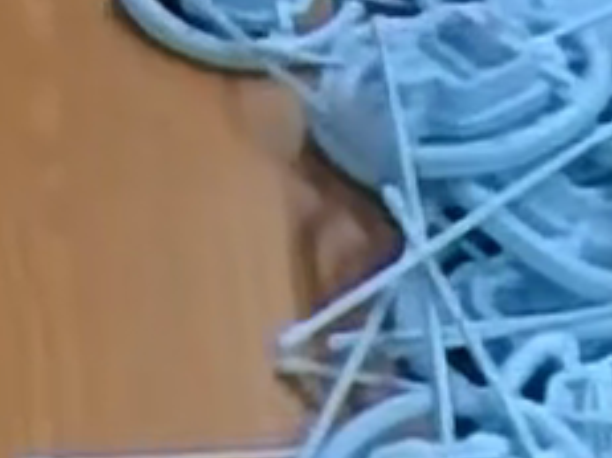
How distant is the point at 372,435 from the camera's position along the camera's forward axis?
0.68 m

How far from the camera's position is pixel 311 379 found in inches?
28.67

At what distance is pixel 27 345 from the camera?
0.79 meters

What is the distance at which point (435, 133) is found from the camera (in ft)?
2.44

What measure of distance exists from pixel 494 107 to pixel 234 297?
0.385 ft

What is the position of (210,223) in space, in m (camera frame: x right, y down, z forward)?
(-0.035, -0.002, 0.771)

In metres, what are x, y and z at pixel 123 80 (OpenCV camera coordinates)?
(-0.072, -0.059, 0.833)

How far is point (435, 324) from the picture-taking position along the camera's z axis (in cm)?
70.5

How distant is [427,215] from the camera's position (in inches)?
29.11

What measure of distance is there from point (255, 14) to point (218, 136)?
58 mm

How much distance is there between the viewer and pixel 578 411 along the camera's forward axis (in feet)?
2.24

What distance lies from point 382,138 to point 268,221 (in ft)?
0.18

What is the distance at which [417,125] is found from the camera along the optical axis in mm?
746

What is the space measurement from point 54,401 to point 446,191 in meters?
0.17

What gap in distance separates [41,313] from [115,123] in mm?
84

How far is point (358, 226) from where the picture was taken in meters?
0.81

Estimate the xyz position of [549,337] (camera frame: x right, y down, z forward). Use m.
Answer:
(0.085, 0.038, 0.718)

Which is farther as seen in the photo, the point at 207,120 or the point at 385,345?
the point at 207,120
